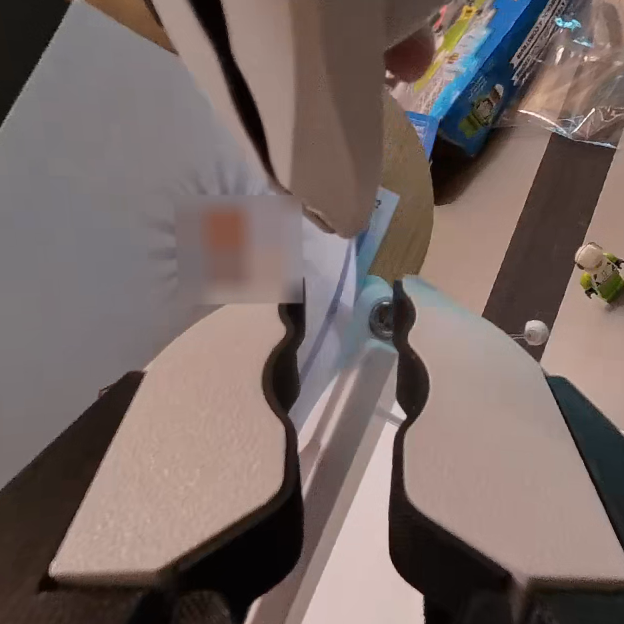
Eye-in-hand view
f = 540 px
Can you see whether the green minifigure near column 602, row 276 or pixel column 97, row 382 is farther from the camera? -> green minifigure near column 602, row 276
Can you see whether the pale blue instruction booklet near column 59, row 234 or the blue set box near column 501, row 54 is farther from the camera? -> blue set box
Can you see whether pixel column 315, row 539 or pixel column 244, row 33 is farther from the camera? -> pixel column 315, row 539
Can you see whether pixel column 505, row 513 or pixel column 143, row 233 is farther from the camera? -> pixel column 143, row 233
Tell me how far into the scene pixel column 418, row 307 sits, measured from the camera. I need it in cm. Digits only. -> 11.1
Estimate the real-world distance between the blue set box near column 501, row 54 and pixel column 97, row 382. I need it in cm. Digits only. -> 35.3
